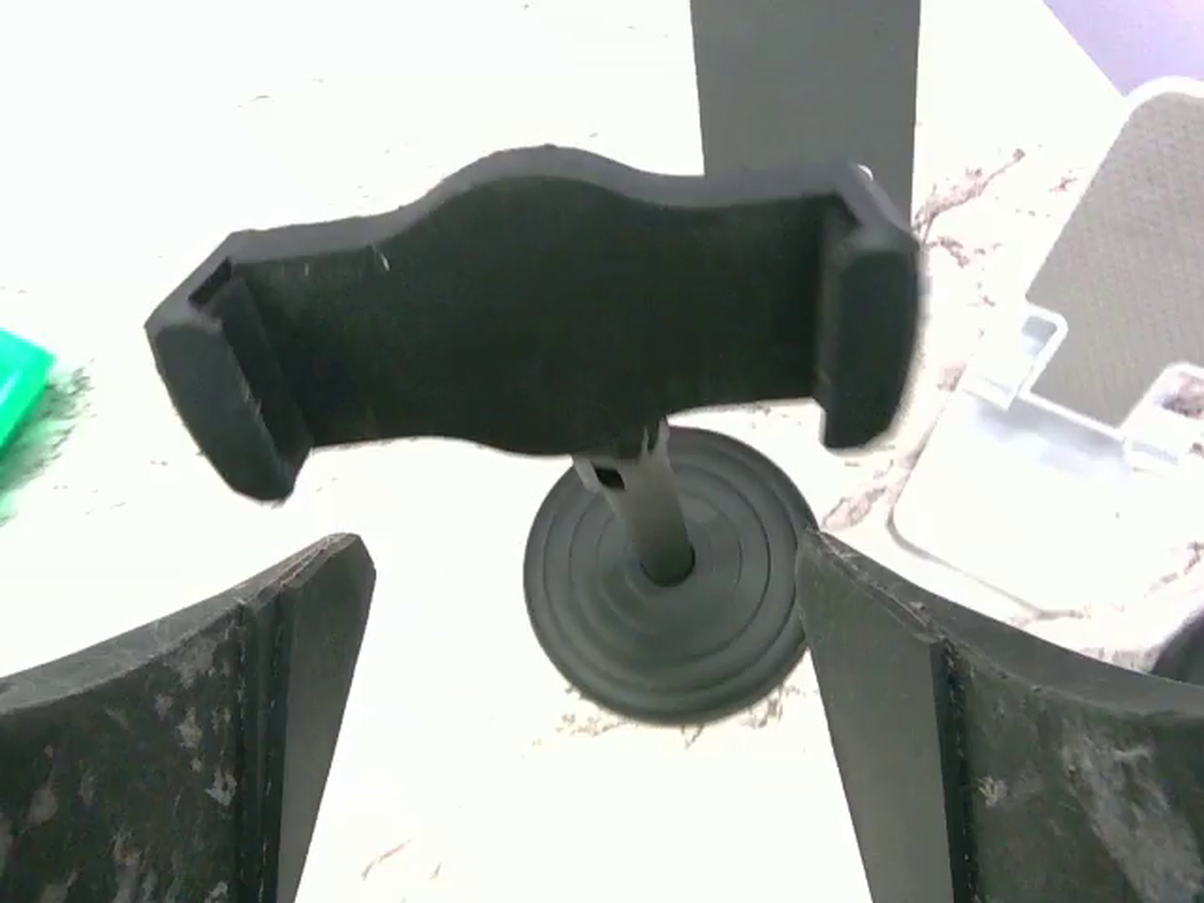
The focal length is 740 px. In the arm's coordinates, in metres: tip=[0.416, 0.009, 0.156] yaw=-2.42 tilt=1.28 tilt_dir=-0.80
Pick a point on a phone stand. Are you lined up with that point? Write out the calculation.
Phone stand: at (567, 300)
Going straight down, the gripper lands at: (578, 553)
Gap right in the image ≈ 0.016 m
Gap up in the image ≈ 0.005 m
Image right, in the arm's axes = (cos(yaw), sin(yaw)) = (cos(-2.42), sin(-2.42)) = (-0.751, -0.661)
Image up, in the arm's axes = (-sin(yaw), cos(yaw)) = (0.661, -0.751)
Move = gap right × image right + gap up × image up = 0.016 × (-0.751, -0.661) + 0.005 × (0.661, -0.751) = (-0.009, -0.014) m
Target = tip + move = (0.416, 0.009) + (-0.009, -0.014) = (0.407, -0.005) m
Distance to move = √((-0.009)² + (-0.014)²) = 0.017 m
Lined up (within 0.02 m)? 0.017 < 0.02, so yes
